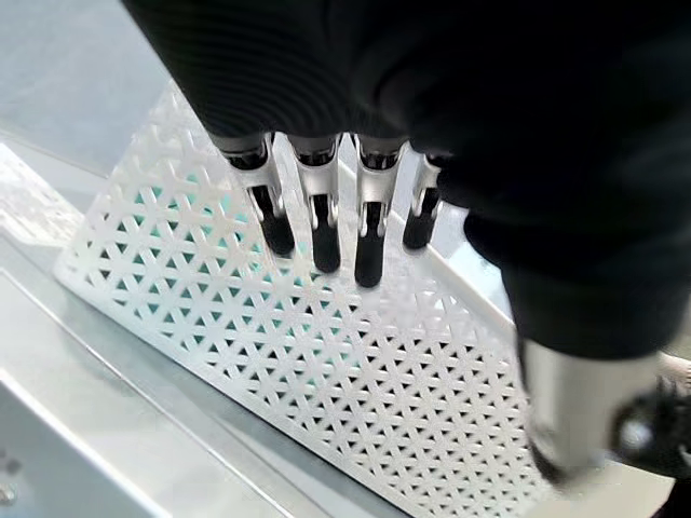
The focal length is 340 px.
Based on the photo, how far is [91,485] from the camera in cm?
12.1

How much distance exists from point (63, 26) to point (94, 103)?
0.474 feet

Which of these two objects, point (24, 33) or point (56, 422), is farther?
point (24, 33)

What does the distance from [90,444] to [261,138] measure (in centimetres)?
12.5

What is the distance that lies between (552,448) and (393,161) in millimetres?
131

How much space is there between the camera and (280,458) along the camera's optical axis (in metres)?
0.18

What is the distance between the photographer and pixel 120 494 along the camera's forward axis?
122mm

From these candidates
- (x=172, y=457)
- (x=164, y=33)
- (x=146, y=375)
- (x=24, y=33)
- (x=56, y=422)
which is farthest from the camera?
(x=24, y=33)

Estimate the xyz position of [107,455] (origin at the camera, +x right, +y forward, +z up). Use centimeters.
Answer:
(-9.1, 12.5, -6.6)

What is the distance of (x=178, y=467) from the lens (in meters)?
0.14

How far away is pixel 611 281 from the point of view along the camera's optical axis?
72 mm

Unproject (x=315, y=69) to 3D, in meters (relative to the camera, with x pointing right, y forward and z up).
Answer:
(-0.007, 0.064, 0.039)

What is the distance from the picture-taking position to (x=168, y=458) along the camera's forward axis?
0.14m

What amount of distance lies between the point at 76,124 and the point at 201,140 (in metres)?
0.66

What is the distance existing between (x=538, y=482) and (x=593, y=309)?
0.880ft

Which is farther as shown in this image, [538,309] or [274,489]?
[274,489]

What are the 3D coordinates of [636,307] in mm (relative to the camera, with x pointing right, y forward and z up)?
(65, 78, -7)

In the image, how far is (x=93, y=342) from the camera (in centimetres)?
16.9

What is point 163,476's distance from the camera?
13.4cm

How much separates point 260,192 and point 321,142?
0.04m

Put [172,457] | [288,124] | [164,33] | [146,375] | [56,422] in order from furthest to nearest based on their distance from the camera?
[146,375]
[172,457]
[56,422]
[288,124]
[164,33]

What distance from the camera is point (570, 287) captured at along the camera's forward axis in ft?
0.25
